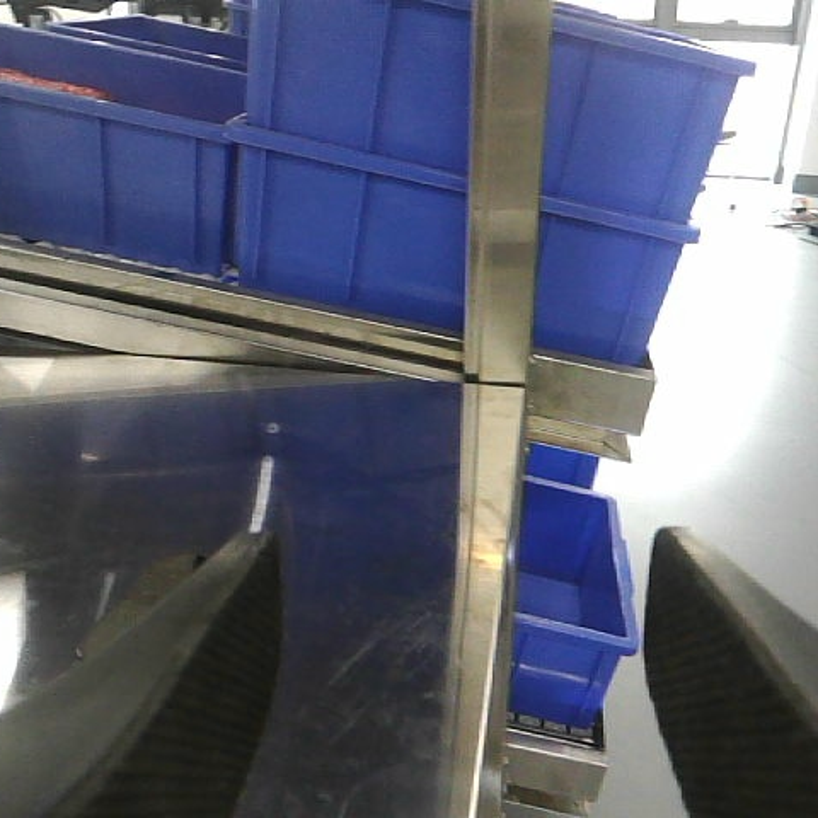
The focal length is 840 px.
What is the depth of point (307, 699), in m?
0.449
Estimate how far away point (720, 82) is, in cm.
76.8
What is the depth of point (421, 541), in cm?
58.1
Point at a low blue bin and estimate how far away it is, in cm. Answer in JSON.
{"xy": [576, 668], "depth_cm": 111.2}
